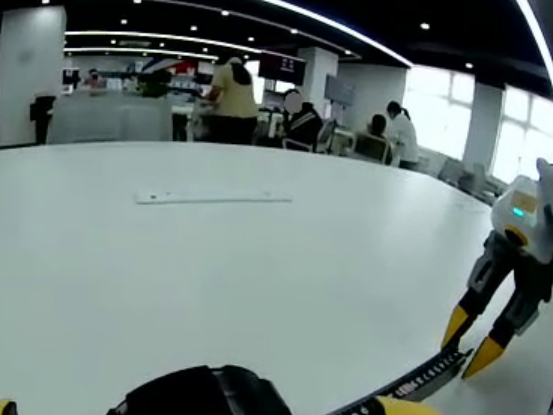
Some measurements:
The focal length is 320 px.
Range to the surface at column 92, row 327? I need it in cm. about 20.7 centimeters
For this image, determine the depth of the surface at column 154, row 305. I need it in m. about 0.251 meters
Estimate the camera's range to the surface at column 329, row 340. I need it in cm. about 25.9 centimeters
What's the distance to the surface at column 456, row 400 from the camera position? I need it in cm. about 20.8 centimeters
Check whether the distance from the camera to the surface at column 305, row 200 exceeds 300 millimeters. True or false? true
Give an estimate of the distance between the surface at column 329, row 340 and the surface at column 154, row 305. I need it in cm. about 15.8 centimeters
